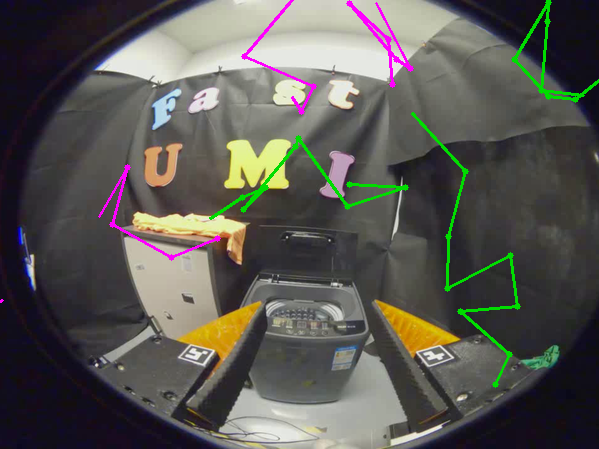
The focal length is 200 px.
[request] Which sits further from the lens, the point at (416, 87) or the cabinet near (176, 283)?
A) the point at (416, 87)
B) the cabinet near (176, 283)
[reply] A
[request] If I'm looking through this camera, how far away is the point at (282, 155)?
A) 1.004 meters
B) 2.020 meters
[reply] A
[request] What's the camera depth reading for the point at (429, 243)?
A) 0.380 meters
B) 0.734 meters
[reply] B
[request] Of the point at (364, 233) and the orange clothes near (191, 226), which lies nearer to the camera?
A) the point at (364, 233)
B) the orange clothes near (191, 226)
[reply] B
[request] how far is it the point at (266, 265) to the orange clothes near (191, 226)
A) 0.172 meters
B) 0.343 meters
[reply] B
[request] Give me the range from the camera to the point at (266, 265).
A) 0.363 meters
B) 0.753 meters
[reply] B
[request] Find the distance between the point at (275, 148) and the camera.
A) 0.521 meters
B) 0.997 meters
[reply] B
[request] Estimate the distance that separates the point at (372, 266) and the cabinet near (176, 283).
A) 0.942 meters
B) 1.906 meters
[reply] A
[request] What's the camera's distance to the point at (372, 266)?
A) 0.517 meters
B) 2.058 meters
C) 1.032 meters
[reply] C
